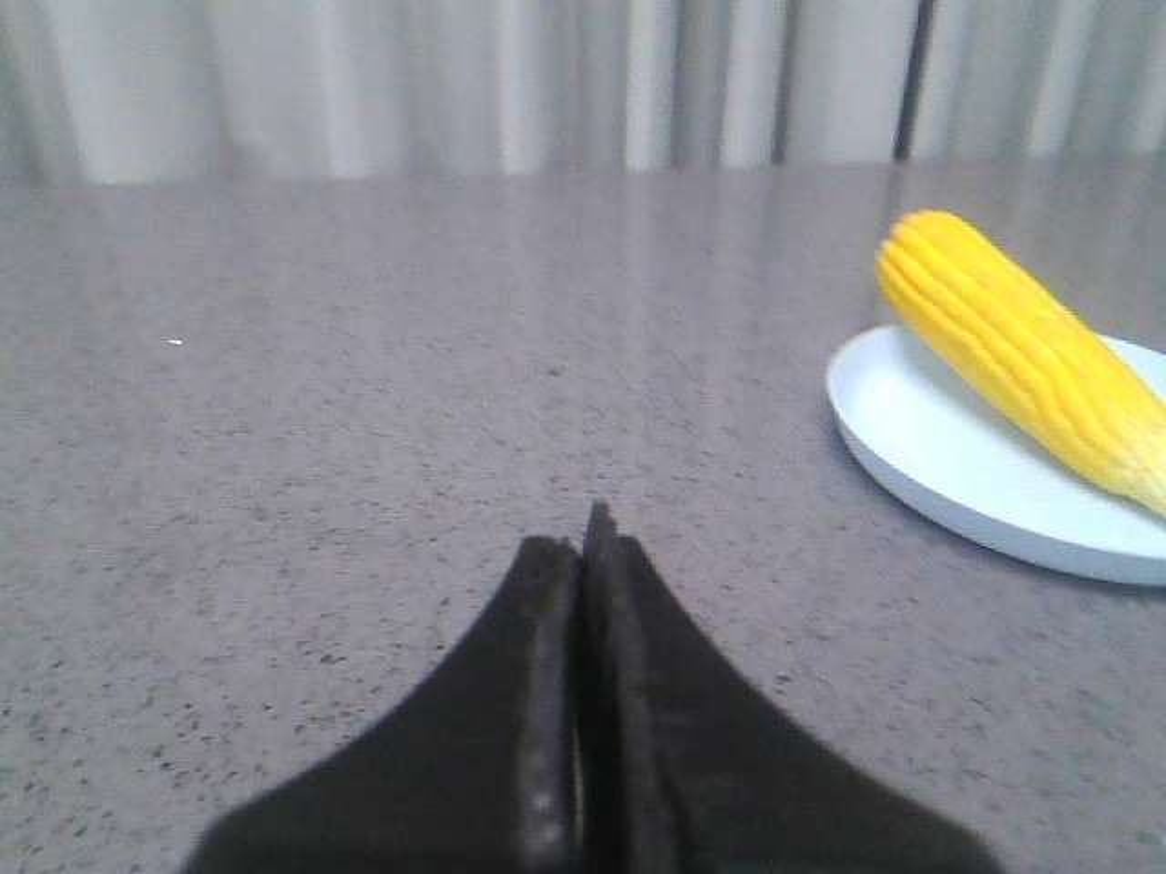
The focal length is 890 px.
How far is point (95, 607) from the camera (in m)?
0.28
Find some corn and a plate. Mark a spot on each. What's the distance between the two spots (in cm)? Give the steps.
Corn: pixel (1026, 354), depth ~ 36.5 cm
Plate: pixel (917, 426), depth ~ 38.7 cm
Difference in the image plane ~ 4.7 cm
Depth difference = 38.7 - 36.5 = 2.2 cm
Distance = sqrt(difference in the image plane**2 + depth difference**2) = sqrt(4.7**2 + 2.2**2) = 5.2 cm
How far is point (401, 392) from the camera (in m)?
0.41
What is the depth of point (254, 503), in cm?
33.4
